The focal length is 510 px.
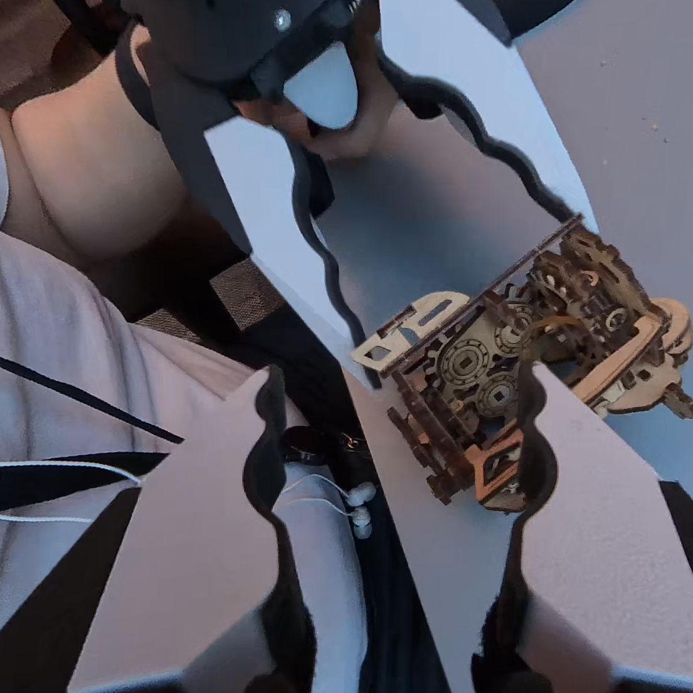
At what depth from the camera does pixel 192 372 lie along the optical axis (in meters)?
0.326

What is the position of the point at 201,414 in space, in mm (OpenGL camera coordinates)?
(-76, -39, -282)

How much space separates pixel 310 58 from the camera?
188 millimetres

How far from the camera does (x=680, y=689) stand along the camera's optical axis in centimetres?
5.1

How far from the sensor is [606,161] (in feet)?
0.787

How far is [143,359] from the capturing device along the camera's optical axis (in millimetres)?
301

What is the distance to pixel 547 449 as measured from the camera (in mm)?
93

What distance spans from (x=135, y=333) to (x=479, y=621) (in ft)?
0.822

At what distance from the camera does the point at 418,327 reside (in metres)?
0.168

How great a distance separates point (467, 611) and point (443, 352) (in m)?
0.107

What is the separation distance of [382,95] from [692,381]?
0.171 metres

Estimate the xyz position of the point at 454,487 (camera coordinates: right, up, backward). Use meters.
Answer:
(0.037, -0.048, -0.162)

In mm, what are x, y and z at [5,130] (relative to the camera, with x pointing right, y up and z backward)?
(-197, 123, -345)

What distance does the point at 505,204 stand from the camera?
251 millimetres

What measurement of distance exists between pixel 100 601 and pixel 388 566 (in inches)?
10.24

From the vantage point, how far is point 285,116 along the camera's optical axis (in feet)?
0.746
